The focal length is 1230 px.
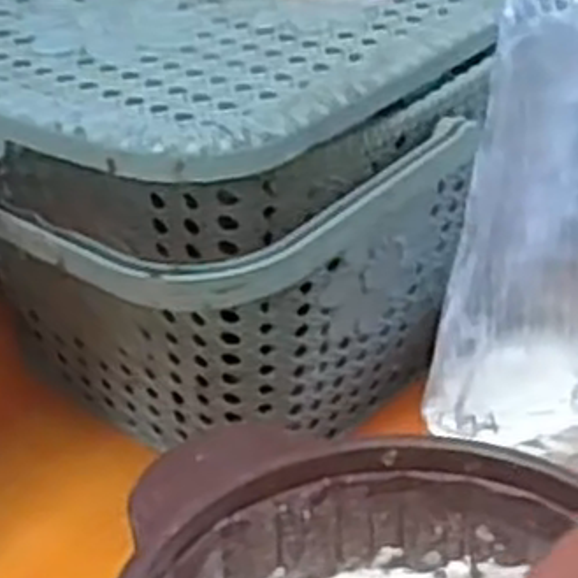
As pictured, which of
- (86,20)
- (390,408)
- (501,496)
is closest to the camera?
(501,496)

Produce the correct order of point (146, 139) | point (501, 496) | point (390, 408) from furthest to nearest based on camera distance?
point (390, 408) > point (501, 496) > point (146, 139)

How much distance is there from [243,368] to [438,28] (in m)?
0.160

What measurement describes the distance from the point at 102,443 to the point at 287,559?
0.506 ft

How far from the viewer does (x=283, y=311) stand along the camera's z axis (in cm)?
50.0

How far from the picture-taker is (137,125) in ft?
1.380

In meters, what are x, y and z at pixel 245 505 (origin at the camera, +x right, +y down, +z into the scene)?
(-0.016, 0.078, 0.441)

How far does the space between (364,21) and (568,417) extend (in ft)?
0.607

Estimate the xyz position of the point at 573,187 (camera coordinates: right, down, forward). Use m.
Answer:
(0.111, -0.040, 0.477)

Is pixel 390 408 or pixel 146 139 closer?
pixel 146 139

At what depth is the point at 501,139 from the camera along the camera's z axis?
1.541 feet

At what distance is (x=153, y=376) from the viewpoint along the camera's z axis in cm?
54.7

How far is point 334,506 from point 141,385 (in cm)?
13.3

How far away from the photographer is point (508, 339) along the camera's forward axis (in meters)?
0.498

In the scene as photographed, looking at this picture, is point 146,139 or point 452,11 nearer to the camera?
point 146,139

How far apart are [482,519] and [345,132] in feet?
0.517

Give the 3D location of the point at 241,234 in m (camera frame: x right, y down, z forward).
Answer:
(-0.018, -0.020, 0.471)

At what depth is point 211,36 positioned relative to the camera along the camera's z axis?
19.90 inches

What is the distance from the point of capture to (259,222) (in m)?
0.467

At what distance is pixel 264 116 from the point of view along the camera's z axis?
1.416ft

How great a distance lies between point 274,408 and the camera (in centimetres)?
53.5

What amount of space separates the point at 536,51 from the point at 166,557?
0.226m
